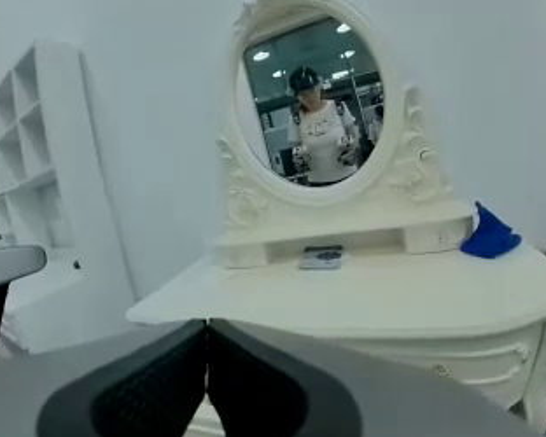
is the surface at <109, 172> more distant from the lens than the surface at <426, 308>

yes

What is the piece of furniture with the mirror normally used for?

It is normally used for sitting at while grooming, doing hair or putting on makeup.

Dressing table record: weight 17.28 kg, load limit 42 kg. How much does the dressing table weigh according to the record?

The record says the dressing table weighs 17.28 kg.

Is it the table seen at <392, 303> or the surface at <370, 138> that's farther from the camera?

surface at <370, 138>

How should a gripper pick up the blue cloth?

Pinch a raised fold of the cloth gently and lift it straight up.

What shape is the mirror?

Oval

